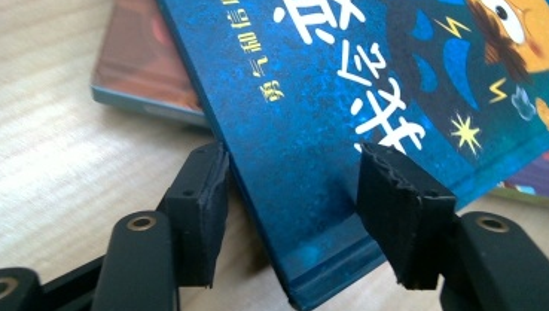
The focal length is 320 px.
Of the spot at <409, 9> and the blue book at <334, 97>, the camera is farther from the spot at <409, 9>.
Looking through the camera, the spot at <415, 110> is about 12.3 cm away.
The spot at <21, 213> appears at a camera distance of 9.7 cm.
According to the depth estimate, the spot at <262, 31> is 10.3 cm from the camera.
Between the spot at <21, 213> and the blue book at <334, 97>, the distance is 10.6 cm.
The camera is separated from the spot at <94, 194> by 10.6 cm.
